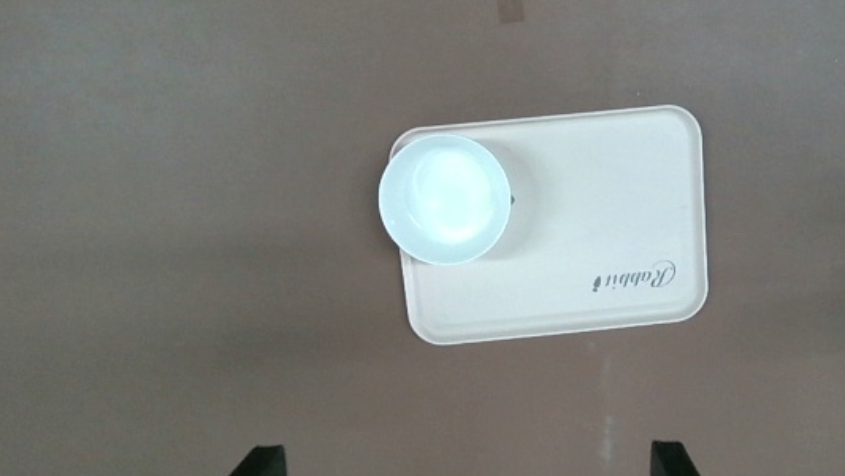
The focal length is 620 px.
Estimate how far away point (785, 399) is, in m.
0.656
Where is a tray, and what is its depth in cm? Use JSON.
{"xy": [603, 218], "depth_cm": 61.6}
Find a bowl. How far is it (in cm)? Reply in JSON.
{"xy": [446, 197], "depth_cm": 59.0}
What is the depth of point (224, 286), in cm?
61.3
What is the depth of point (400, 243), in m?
0.558
